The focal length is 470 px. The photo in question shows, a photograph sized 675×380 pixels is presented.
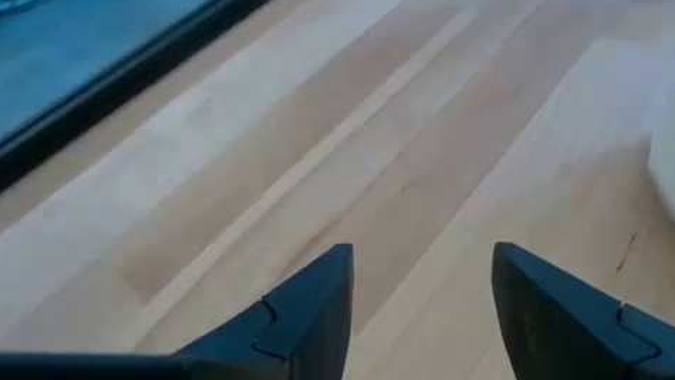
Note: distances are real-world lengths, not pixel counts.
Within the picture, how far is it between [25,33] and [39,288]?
257.2 cm

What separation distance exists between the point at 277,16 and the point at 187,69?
0.08m

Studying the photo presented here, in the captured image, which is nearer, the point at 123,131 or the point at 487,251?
the point at 487,251

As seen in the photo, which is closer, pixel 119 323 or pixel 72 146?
pixel 119 323

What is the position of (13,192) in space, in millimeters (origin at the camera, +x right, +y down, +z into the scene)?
(-203, 2, 304)

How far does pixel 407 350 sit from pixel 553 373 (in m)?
0.14

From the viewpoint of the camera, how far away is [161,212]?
10.66 inches

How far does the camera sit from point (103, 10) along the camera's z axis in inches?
91.39

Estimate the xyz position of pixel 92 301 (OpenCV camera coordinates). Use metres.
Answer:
(-0.123, 0.056, 0.243)

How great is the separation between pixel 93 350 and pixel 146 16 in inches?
90.71

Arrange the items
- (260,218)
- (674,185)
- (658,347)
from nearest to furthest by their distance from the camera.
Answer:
(658,347), (674,185), (260,218)

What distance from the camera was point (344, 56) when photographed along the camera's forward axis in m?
0.33

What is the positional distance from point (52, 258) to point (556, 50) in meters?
0.33

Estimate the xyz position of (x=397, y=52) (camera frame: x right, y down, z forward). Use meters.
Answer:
(0.042, -0.096, 0.321)

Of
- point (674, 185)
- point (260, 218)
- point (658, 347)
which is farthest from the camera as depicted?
point (260, 218)

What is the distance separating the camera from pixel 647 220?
0.695 feet

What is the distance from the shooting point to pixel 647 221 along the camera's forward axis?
21.1cm

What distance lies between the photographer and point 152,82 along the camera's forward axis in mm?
349

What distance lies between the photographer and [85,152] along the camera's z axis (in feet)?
1.03

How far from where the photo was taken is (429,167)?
0.837 feet

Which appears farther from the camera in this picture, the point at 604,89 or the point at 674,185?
the point at 604,89

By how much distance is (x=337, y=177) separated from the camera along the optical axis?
0.26 meters

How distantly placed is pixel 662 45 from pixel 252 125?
0.27 meters
